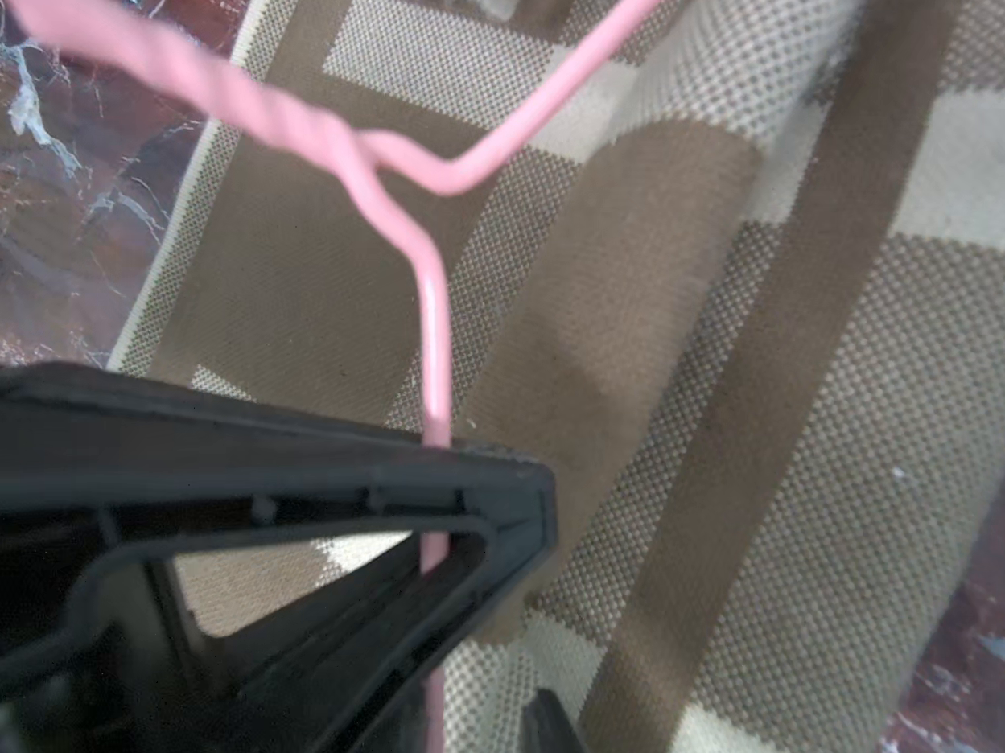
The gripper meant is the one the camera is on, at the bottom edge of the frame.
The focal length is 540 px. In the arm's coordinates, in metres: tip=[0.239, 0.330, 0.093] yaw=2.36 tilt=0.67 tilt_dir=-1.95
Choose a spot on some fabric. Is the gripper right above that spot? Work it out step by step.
Fabric: pixel (780, 262)
Where the gripper would land: (535, 636)
Error right in the image ≈ 0.065 m
Error up in the image ≈ 0.090 m
Image right, in the arm's axes = (cos(yaw), sin(yaw)) = (cos(2.36), sin(2.36)) = (-0.710, 0.704)
Image up, in the arm's axes = (-sin(yaw), cos(yaw)) = (-0.704, -0.710)
Move = error right × image right + error up × image up = 0.065 × (-0.710, 0.704) + 0.090 × (-0.704, -0.710) = (-0.110, -0.018) m
Goal = tip + move = (0.239, 0.330) + (-0.110, -0.018) = (0.129, 0.312) m
Length of the move = √((-0.110)² + (-0.018)²) = 0.111 m
Lined up (within 0.02 m)? 0.111 ≥ 0.02, so no
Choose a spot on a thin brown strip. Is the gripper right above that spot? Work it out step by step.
Thin brown strip: pixel (769, 383)
Where the gripper would land: (535, 636)
Error right in the image ≈ 0.061 m
Error up in the image ≈ 0.062 m
Image right, in the arm's axes = (cos(yaw), sin(yaw)) = (cos(2.36), sin(2.36)) = (-0.710, 0.704)
Image up, in the arm's axes = (-sin(yaw), cos(yaw)) = (-0.704, -0.710)
Move = error right × image right + error up × image up = 0.061 × (-0.710, 0.704) + 0.062 × (-0.704, -0.710) = (-0.087, -0.001) m
Goal = tip + move = (0.239, 0.330) + (-0.087, -0.001) = (0.152, 0.329) m
Length of the move = √((-0.087)² + (-0.001)²) = 0.087 m
Lined up (within 0.02 m)? 0.087 ≥ 0.02, so no
